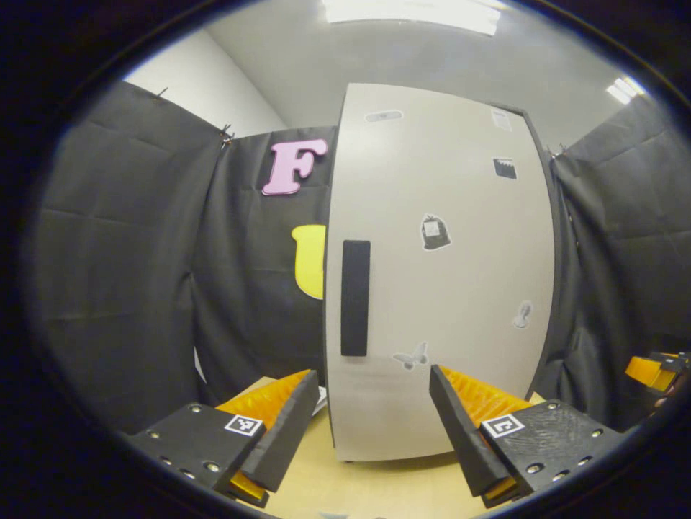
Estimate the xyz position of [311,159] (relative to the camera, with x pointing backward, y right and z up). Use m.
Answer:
(-0.932, -0.163, 0.500)

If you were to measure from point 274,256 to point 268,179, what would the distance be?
1.290ft

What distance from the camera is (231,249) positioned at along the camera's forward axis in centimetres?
92.2

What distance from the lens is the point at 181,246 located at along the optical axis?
2.813 feet

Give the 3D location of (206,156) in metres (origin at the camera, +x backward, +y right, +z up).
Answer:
(-1.005, -0.809, 0.652)

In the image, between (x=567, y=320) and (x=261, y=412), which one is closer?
(x=261, y=412)

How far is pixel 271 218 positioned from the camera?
2.961ft

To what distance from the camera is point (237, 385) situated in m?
0.870

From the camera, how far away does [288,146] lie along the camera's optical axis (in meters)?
0.949

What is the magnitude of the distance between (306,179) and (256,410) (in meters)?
0.965

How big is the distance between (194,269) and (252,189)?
49.8cm

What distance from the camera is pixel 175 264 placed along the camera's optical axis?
820mm

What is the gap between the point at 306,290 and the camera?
2.834ft

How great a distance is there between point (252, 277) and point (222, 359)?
1.600ft

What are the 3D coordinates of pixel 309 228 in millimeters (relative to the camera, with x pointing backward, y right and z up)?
(-881, -140, 137)

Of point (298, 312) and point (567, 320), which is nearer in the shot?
point (567, 320)

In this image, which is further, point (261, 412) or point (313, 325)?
point (313, 325)

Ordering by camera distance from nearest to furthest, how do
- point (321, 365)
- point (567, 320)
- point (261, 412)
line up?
point (261, 412)
point (567, 320)
point (321, 365)

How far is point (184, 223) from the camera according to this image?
885 mm

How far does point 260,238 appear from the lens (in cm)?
90.1

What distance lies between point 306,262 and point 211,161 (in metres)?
0.868

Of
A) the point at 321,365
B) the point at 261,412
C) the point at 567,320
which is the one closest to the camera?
the point at 261,412

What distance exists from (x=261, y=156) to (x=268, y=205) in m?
0.311
